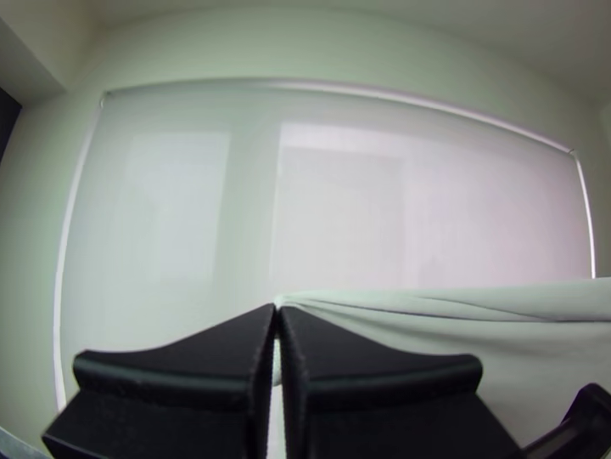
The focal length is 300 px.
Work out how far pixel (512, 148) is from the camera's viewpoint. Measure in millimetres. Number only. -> 743
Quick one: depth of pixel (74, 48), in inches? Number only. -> 28.2
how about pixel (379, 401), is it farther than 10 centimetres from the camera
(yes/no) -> no
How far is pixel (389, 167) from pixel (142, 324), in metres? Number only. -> 0.738
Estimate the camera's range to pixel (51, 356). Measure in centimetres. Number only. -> 58.6
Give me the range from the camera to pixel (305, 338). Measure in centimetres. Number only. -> 6.4
